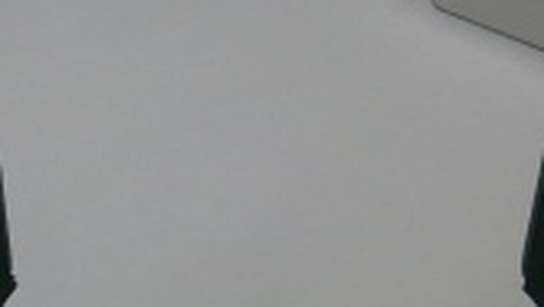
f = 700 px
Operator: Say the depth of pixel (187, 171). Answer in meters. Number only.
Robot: 0.277
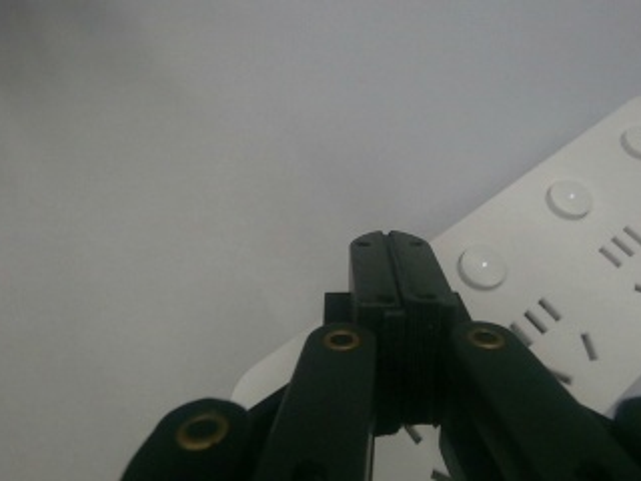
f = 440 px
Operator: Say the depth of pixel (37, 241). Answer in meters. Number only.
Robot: 0.176
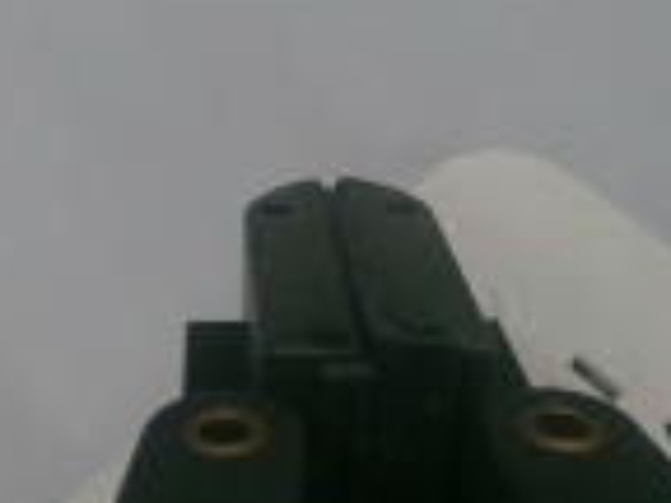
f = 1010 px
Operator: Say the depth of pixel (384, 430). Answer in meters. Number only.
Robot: 0.079
